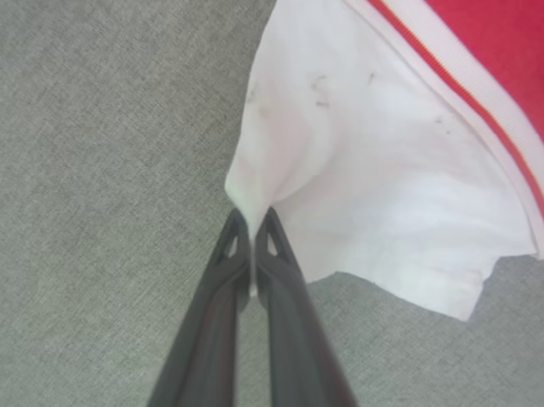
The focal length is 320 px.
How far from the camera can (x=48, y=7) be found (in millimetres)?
133

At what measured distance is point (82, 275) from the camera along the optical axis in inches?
5.96

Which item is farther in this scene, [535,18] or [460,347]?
[460,347]

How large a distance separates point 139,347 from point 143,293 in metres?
0.029

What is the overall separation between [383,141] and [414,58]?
0.035 meters

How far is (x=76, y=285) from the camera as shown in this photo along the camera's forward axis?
0.153 m

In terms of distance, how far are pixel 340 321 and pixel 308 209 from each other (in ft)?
0.179

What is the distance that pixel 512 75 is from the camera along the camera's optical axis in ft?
0.411

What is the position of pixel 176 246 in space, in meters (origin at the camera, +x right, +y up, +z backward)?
(-0.044, -0.020, -0.144)

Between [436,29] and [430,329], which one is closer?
[436,29]

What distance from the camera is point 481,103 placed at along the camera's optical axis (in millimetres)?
126

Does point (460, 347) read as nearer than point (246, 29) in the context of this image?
No

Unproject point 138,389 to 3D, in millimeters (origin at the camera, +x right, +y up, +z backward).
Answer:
(-68, -95, -160)

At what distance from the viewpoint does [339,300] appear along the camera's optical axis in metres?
0.144

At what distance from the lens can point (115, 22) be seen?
13.1 centimetres

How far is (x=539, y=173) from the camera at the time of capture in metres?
0.128

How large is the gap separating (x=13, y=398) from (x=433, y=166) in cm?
24.7

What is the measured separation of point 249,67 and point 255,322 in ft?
0.371

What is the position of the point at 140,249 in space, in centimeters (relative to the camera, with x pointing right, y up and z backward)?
(-6.1, -2.1, -14.6)

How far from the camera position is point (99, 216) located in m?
0.145

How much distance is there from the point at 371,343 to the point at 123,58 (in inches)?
6.68
